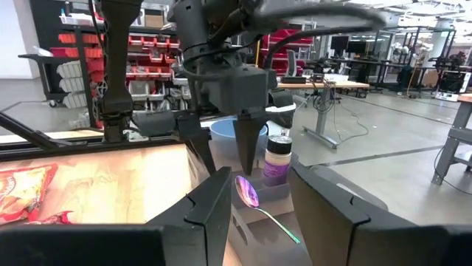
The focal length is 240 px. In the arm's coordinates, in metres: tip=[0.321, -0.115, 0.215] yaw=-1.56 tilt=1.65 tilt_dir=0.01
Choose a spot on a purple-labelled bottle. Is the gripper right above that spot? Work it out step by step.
Purple-labelled bottle: pixel (277, 151)
Spot straight below the gripper: below the picture
Offset right in the picture ≈ 0.064 m
Offset up in the picture ≈ 0.295 m
Picture right, in the arm's axes = (cos(yaw), sin(yaw)) = (cos(-1.56), sin(-1.56)) = (0.011, -1.000)
Picture up, in the arm's axes = (-sin(yaw), cos(yaw)) = (1.000, 0.011)
Move = offset right × picture right + offset up × picture up = 0.064 × (0.011, -1.000) + 0.295 × (1.000, 0.011) = (0.296, -0.061) m
Goal = tip + move = (0.321, -0.115) + (0.296, -0.061) = (0.617, -0.176) m
Length of the move = √(0.296² + (-0.061)²) = 0.302 m
Lined up (within 0.02 m)? 0.302 ≥ 0.02, so no
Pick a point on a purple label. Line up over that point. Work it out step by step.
Purple label: pixel (274, 171)
Spot straight below the gripper: below the picture
Offset right in the picture ≈ 0.062 m
Offset up in the picture ≈ 0.296 m
Picture right, in the arm's axes = (cos(yaw), sin(yaw)) = (cos(-1.56), sin(-1.56)) = (0.011, -1.000)
Picture up, in the arm's axes = (-sin(yaw), cos(yaw)) = (1.000, 0.011)
Move = offset right × picture right + offset up × picture up = 0.062 × (0.011, -1.000) + 0.296 × (1.000, 0.011) = (0.297, -0.059) m
Goal = tip + move = (0.321, -0.115) + (0.297, -0.059) = (0.618, -0.174) m
Length of the move = √(0.297² + (-0.059)²) = 0.303 m
Lined up to begin with (within 0.02 m)? 0.303 ≥ 0.02, so no
